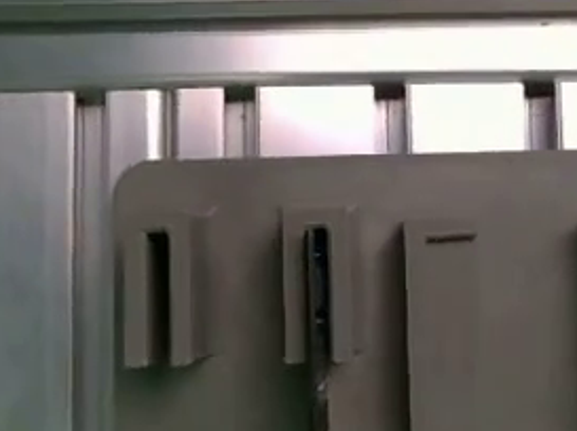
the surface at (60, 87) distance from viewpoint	0.222m
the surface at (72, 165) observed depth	0.221m
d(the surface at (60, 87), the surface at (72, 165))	0.021m
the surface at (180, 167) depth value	0.215m
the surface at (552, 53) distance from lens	0.217m
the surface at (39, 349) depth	0.218m
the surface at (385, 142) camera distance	0.221m
